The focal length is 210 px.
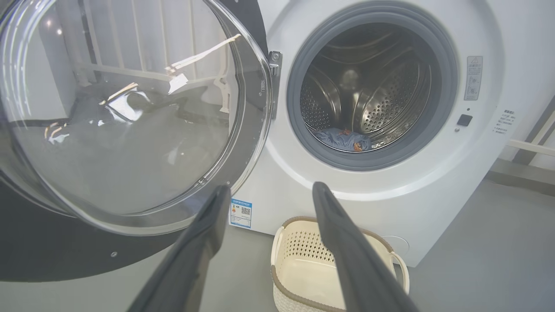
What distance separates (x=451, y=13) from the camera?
347 mm

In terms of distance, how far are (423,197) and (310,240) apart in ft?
1.018

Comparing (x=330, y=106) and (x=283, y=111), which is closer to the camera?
(x=283, y=111)

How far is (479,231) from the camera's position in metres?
0.789

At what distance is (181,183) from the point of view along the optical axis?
1.060 ft

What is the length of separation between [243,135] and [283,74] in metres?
0.178

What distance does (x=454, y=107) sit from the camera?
0.420m

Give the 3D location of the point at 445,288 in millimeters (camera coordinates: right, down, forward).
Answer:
(481, 395, 575)

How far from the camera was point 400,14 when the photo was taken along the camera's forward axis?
362 mm

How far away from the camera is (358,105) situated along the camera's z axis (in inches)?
30.44

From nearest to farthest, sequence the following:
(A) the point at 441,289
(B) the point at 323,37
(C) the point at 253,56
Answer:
(C) the point at 253,56, (B) the point at 323,37, (A) the point at 441,289

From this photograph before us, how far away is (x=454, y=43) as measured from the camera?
36.7 cm

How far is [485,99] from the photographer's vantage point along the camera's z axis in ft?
1.300

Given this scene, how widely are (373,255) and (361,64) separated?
2.499ft

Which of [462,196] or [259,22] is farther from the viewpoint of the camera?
[462,196]

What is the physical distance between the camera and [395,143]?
0.512m

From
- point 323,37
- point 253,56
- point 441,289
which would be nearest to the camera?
point 253,56

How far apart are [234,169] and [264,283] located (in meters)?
0.371

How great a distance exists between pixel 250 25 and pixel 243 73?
0.268 ft

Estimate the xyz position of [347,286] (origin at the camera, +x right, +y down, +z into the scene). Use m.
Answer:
(0.022, 0.042, 0.065)

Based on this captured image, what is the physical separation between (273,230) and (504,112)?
1.995 feet

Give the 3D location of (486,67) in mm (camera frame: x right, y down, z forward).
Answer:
(391, -154, 372)

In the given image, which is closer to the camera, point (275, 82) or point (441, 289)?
point (275, 82)
